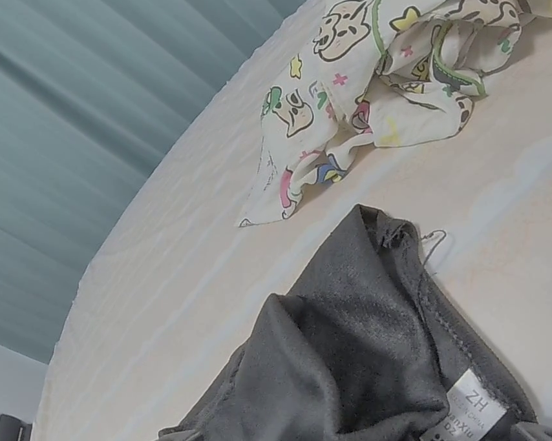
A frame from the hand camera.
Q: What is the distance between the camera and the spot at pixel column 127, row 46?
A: approx. 1296mm
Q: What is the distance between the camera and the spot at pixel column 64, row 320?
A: approx. 1950mm
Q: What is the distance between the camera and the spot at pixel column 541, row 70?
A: approx. 141mm
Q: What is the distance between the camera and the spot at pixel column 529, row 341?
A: approx. 83mm
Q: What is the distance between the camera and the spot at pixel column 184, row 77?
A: approx. 1392mm
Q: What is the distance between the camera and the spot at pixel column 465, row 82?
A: approx. 158mm
